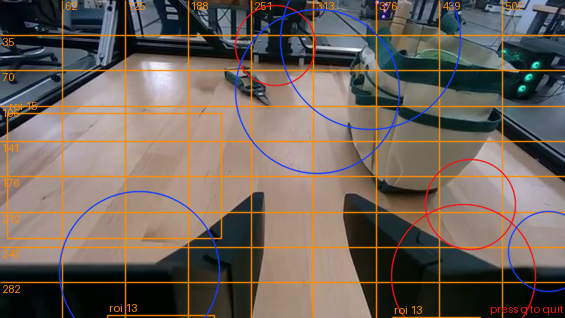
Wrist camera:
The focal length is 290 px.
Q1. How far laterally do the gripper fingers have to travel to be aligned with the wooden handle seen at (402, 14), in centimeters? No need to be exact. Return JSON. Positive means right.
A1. {"right_cm": 13}

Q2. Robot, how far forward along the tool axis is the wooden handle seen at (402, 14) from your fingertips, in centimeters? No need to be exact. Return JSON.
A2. {"estimate_cm": 27}

